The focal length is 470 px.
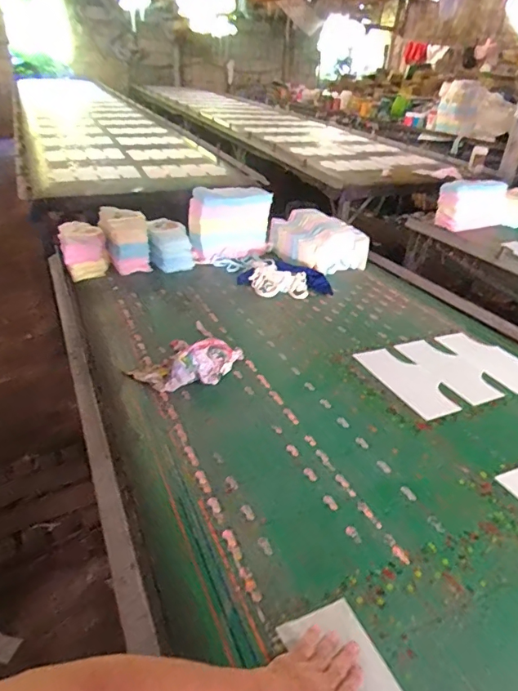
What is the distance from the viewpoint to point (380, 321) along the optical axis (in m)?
1.486

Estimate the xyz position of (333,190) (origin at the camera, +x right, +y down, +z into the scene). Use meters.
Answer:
(0.410, -0.850, 2.578)

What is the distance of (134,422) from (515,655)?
798mm

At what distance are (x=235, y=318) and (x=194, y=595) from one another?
89.1cm

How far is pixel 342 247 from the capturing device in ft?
5.883

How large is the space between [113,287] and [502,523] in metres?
1.322

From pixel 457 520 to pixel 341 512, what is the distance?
210 mm

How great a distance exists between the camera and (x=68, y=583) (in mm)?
1578

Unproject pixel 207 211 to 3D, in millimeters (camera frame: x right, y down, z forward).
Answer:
(-187, -493, 1724)

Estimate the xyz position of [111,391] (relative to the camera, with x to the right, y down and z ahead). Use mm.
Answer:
(-354, 111, 1126)

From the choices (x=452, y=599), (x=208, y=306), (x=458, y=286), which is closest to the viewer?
(x=452, y=599)

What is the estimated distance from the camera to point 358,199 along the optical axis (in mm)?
2643

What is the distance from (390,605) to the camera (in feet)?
2.298

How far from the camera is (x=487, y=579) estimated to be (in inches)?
29.41

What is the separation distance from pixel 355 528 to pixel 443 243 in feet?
5.425

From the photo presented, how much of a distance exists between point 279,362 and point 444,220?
51.43 inches

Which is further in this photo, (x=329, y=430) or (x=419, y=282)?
(x=419, y=282)

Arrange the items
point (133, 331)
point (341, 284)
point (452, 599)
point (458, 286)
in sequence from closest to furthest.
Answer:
1. point (452, 599)
2. point (133, 331)
3. point (341, 284)
4. point (458, 286)

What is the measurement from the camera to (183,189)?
2559 millimetres

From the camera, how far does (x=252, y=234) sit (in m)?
1.845

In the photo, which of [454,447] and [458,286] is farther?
[458,286]

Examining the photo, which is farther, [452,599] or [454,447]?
[454,447]

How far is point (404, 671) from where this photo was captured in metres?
0.627
